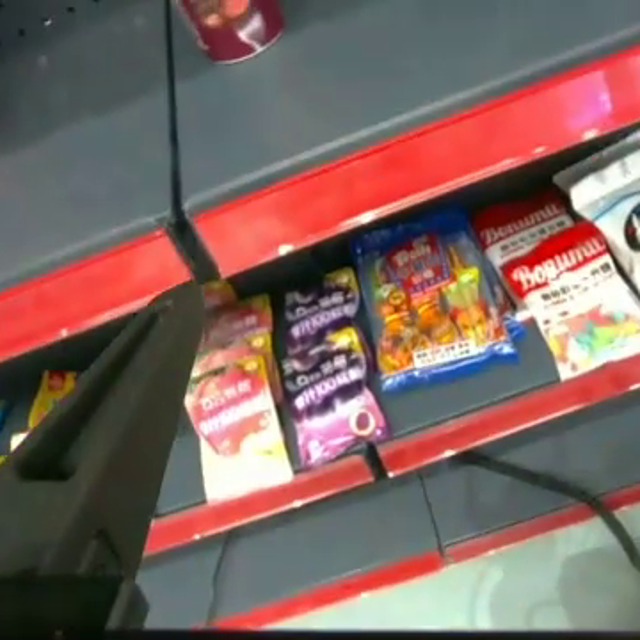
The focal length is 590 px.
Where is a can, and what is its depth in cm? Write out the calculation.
Location: (237, 36)
Edge pixels: (194, 32), (280, 32)
Apparent span = 280 − 194 = 86 px
Actual span ≈ 5.8 cm
Distance = focal length × actual span / apparent span = 590 × 5.8 / 86 = 39.8 cm
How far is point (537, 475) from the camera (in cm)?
100.2
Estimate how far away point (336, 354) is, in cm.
74.1
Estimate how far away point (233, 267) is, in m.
0.357
